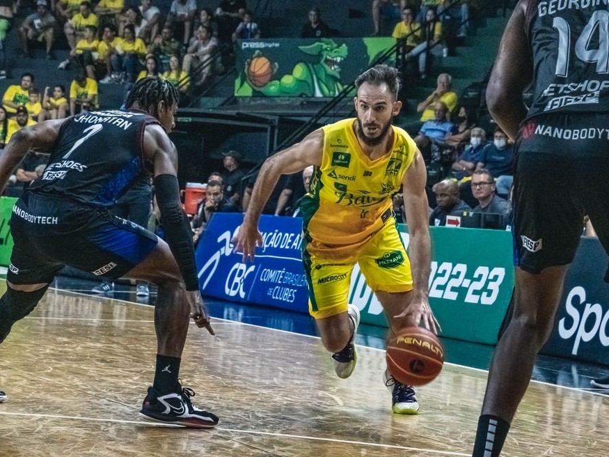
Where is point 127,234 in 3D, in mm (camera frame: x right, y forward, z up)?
(-898, 4842, -30)

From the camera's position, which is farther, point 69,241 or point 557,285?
point 69,241

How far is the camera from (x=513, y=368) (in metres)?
3.15

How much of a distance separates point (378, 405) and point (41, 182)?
7.93 ft

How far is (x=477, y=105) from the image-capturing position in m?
14.6

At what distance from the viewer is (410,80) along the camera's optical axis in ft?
53.6

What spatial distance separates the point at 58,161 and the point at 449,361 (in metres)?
4.17

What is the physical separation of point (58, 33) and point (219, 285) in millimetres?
13393

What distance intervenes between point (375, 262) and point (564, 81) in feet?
9.73

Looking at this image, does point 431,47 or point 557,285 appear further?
point 431,47

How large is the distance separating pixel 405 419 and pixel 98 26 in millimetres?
18232

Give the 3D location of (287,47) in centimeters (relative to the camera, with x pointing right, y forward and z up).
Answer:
(-30, 1728, 327)

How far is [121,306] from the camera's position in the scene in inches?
419

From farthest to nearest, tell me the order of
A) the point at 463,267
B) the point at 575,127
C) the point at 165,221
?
1. the point at 463,267
2. the point at 165,221
3. the point at 575,127

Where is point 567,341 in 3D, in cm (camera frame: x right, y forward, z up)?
(234, 853, -101)

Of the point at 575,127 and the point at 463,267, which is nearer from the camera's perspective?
the point at 575,127

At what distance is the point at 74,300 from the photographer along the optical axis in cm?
1090

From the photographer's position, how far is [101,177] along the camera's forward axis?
4.87m

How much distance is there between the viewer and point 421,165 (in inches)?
226

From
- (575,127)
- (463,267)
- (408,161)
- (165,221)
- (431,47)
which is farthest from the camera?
(431,47)

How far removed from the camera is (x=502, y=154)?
1235 centimetres

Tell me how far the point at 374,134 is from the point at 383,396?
1.72 m

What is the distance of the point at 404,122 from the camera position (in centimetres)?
1586
